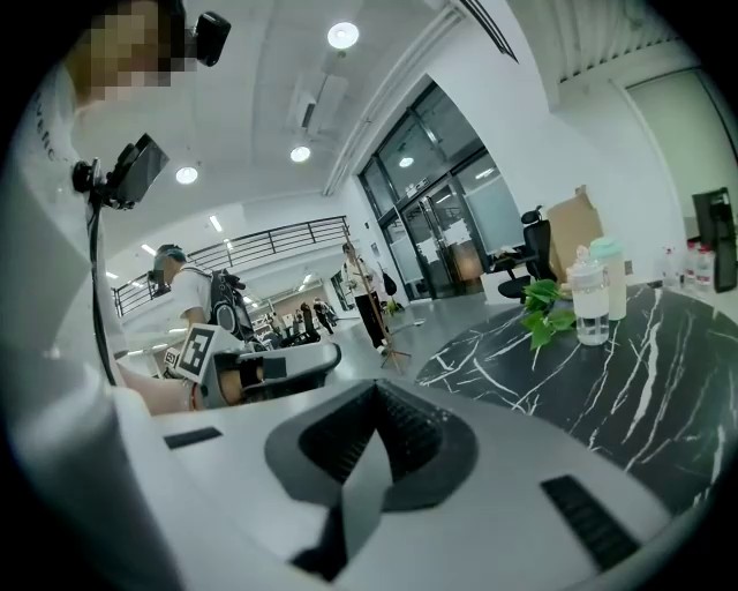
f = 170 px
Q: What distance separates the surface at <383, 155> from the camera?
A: 3.992 m
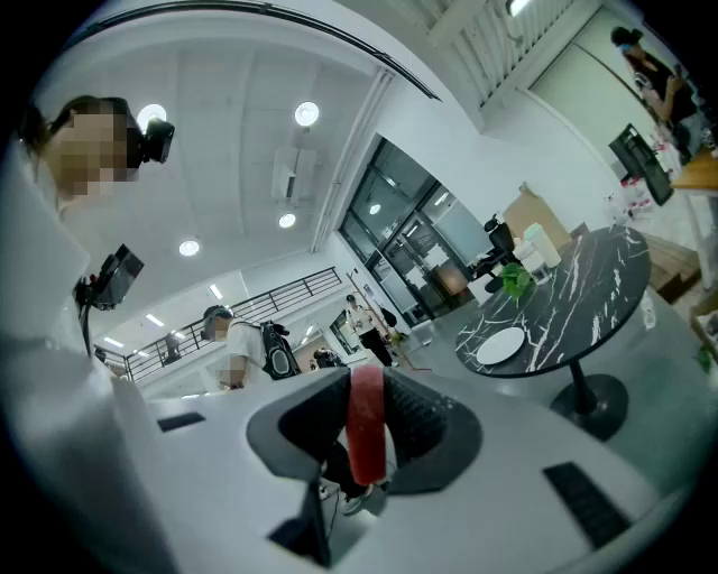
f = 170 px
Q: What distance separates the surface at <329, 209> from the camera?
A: 5.072 m
